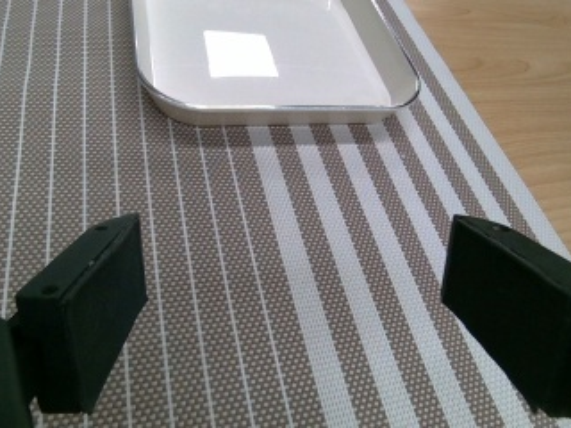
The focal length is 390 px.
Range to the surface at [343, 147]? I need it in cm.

20.2 centimeters

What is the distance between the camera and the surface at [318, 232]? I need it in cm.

17.2 centimeters

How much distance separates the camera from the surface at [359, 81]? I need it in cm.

23.1 centimeters

